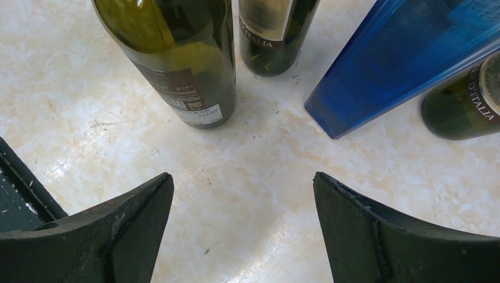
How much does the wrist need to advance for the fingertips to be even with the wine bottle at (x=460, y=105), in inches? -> 4.7
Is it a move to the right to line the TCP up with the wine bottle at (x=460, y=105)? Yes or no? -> Yes.
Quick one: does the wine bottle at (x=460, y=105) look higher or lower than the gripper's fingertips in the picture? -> Higher.
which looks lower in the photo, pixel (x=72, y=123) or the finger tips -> The finger tips.
